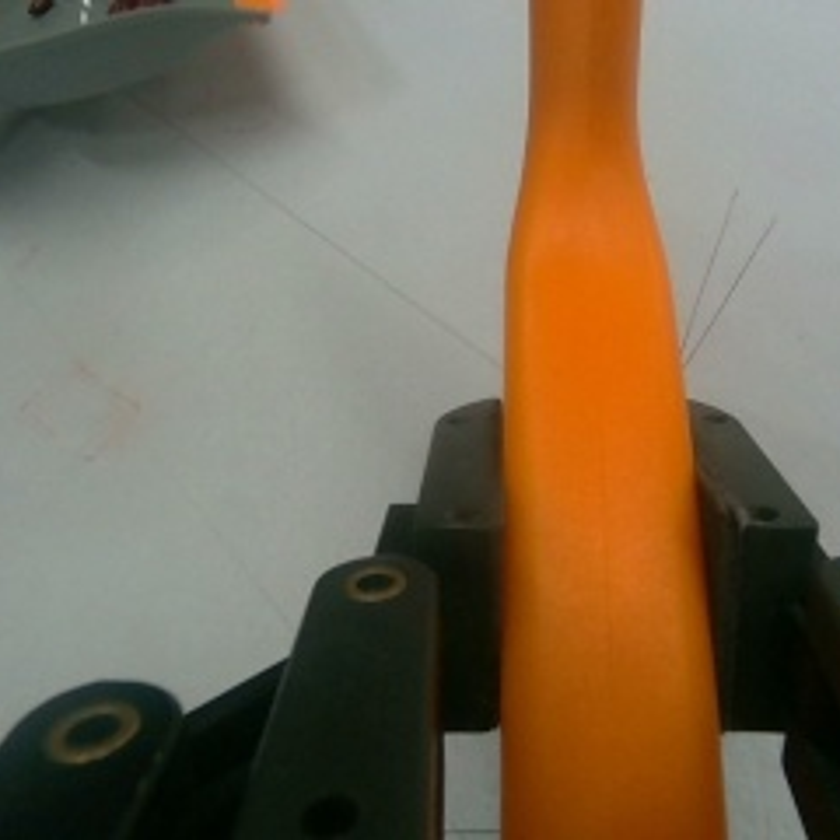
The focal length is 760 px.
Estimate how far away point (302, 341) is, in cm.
24.9
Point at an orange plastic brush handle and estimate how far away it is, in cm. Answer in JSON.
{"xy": [610, 673], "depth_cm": 7.5}
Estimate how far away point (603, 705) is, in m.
0.074
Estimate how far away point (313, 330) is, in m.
0.251
